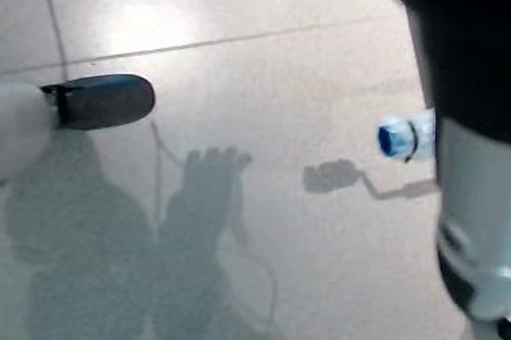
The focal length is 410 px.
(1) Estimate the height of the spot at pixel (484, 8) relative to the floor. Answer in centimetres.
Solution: 53.8
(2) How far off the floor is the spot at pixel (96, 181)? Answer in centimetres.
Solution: 0.0
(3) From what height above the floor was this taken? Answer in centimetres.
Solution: 59.7
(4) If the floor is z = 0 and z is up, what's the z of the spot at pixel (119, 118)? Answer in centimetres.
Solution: 1.5
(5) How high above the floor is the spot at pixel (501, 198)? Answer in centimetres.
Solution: 50.8
